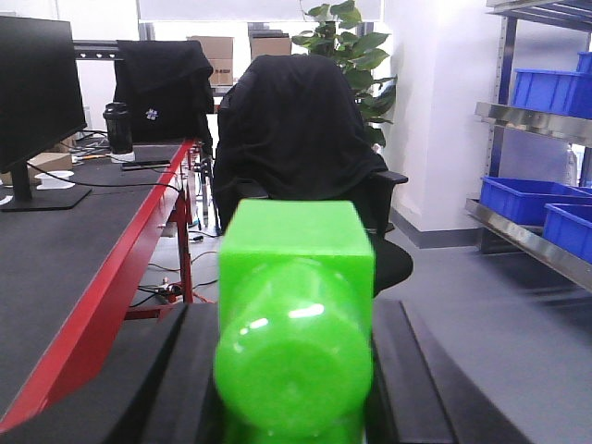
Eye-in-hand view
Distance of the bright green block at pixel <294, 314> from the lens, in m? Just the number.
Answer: 0.077
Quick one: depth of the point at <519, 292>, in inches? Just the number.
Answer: 84.7
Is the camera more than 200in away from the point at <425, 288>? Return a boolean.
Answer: false
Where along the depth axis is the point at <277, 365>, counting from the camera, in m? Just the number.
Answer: 0.077
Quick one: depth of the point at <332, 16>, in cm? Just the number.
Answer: 278.2
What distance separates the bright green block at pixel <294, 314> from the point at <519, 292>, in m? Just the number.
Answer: 2.380
